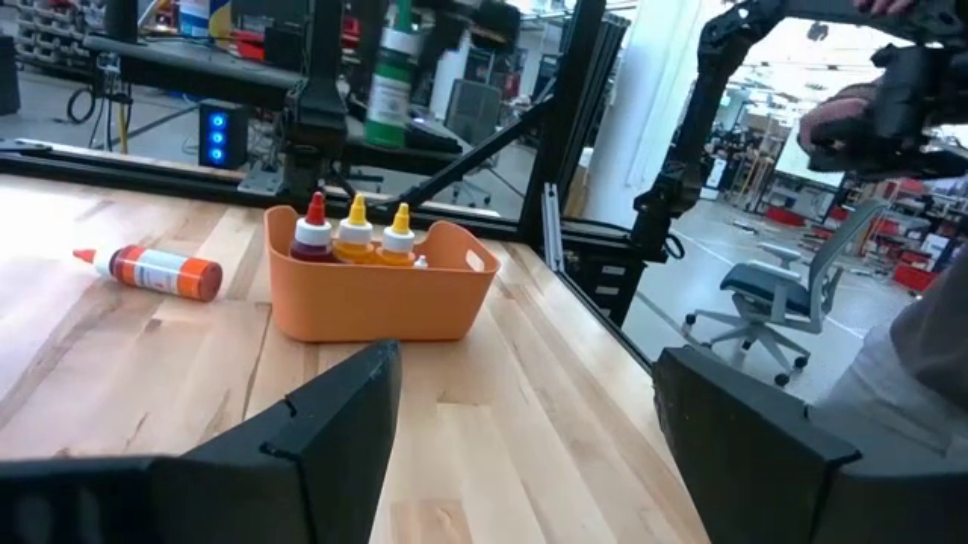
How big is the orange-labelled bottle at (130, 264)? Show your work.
Physical size ≈ 13.7 cm
Endpoints: (72, 253), (219, 283)
Size in the image = √((219 − 72)² + (283 − 253)²) = 150 px
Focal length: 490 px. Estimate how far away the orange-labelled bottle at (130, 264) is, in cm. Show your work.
Depth = focal length × physical size / size in the image = 490 × 13.7 / 150 = 44.8 cm
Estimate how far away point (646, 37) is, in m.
2.96
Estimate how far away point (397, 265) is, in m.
0.46
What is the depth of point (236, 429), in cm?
6.4
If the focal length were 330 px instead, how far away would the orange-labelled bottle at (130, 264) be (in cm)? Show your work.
Depth = focal length × physical size / size in the image = 330 × 13.7 / 150 = 30.1 cm
